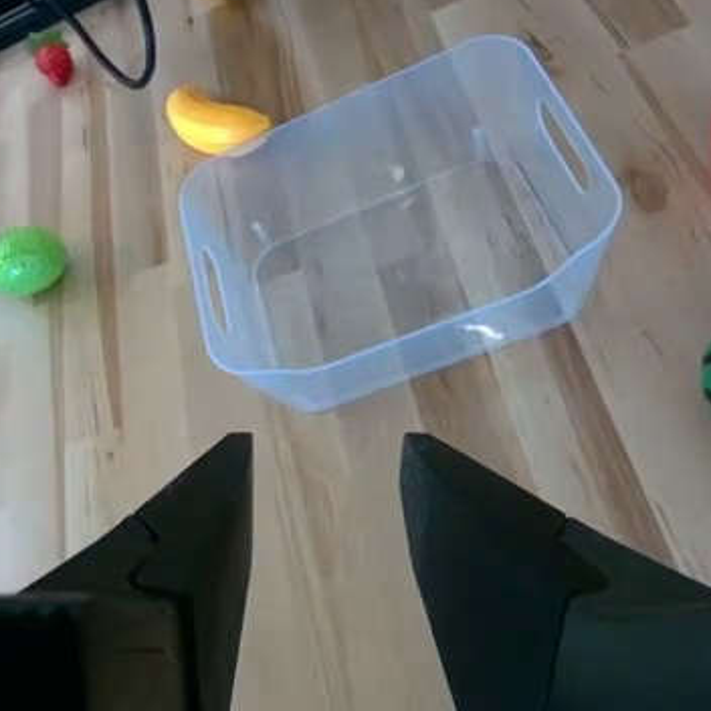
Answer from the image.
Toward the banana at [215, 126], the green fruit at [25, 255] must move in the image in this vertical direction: up.
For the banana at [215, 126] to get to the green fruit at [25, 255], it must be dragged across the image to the left.
